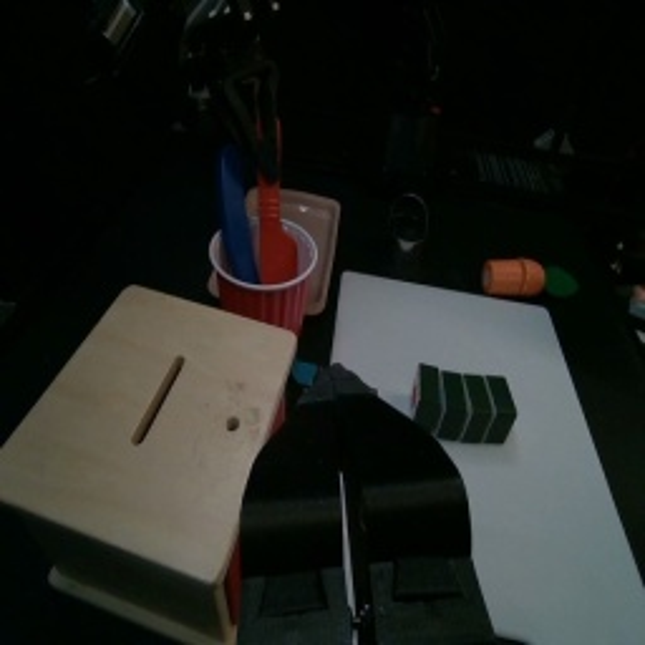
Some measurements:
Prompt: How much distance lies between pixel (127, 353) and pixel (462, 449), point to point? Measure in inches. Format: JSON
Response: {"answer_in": 12}

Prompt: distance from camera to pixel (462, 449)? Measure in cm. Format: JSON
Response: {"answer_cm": 38}

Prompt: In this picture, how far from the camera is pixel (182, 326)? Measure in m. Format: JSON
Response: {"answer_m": 0.29}

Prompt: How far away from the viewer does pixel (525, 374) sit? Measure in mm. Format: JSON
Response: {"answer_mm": 443}

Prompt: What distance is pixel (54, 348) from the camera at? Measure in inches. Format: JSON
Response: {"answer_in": 16}

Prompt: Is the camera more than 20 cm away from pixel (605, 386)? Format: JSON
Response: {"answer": true}

